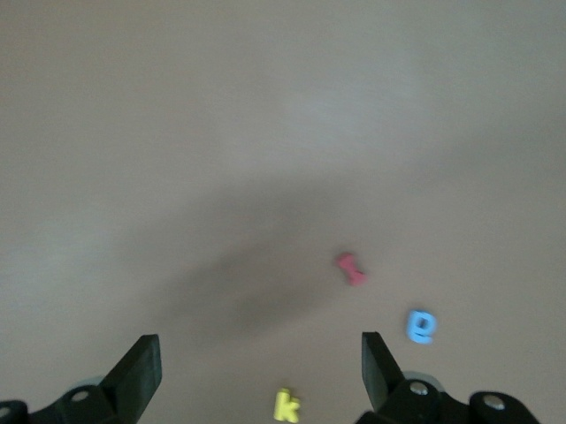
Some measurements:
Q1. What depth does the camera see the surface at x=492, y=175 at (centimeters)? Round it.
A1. Looks like 28 centimeters.

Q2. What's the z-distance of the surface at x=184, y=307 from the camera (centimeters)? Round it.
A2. Depth: 30 centimeters.

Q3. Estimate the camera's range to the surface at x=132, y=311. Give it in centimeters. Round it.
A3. The surface at x=132, y=311 sits about 30 centimeters away.

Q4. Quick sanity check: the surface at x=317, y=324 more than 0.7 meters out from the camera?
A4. Nope.

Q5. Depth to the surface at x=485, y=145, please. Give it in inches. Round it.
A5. It's about 11 inches away.

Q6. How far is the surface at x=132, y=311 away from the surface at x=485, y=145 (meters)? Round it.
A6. Roughly 0.33 meters.

